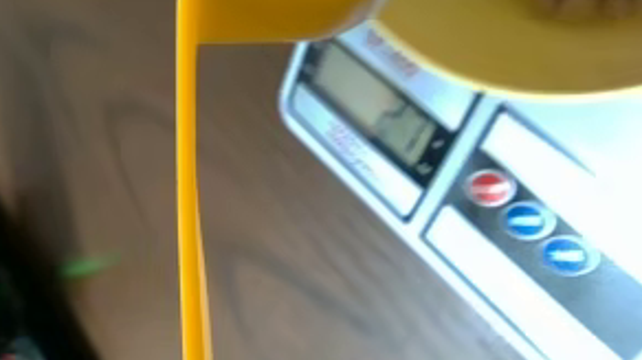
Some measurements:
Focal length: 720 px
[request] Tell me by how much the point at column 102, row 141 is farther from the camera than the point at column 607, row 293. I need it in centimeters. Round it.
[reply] My estimate is 20 centimeters.
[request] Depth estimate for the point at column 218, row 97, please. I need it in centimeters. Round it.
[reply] 33 centimeters.
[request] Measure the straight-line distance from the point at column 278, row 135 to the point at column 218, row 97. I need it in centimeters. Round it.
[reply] It's about 4 centimeters.
